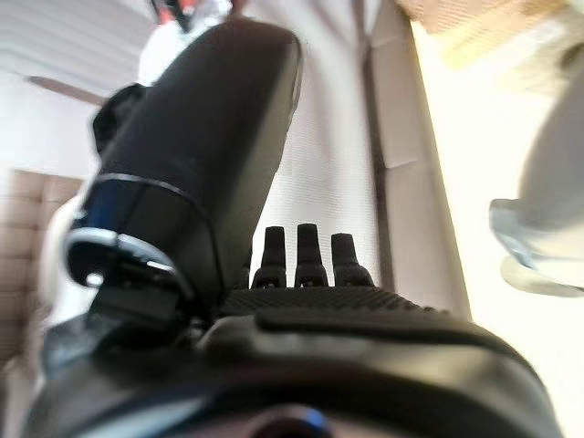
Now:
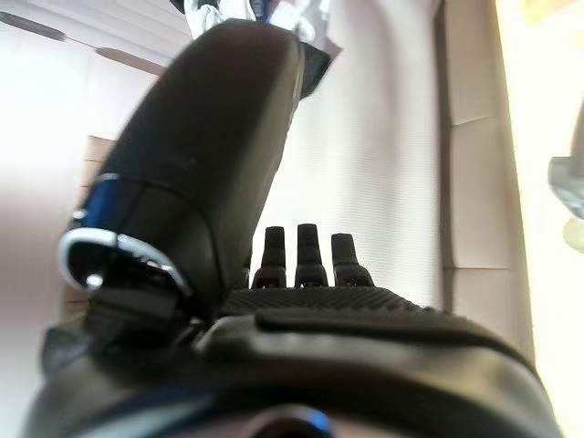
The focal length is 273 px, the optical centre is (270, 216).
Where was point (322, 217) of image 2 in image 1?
hidden
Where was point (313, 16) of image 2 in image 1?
hidden
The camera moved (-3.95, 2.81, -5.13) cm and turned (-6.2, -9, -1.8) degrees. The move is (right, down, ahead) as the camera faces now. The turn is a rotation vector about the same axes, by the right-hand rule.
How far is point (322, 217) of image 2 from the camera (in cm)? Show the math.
In image 1: hidden, so can't triangulate
Depth ≈ 40.2 cm
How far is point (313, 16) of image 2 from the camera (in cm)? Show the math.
In image 1: hidden, so can't triangulate
Depth ≈ 44.5 cm
